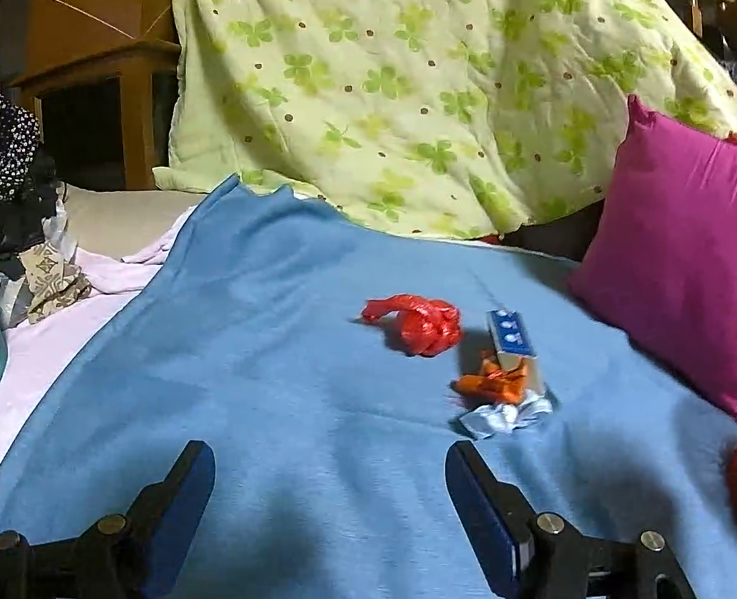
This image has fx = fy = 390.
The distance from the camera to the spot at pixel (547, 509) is 24 cm.
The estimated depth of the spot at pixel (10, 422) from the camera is 25 cm.
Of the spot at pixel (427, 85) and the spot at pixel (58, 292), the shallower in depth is the spot at pixel (58, 292).
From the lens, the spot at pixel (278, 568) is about 20 cm away.
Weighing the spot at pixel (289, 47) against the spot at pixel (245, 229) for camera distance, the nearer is the spot at pixel (245, 229).
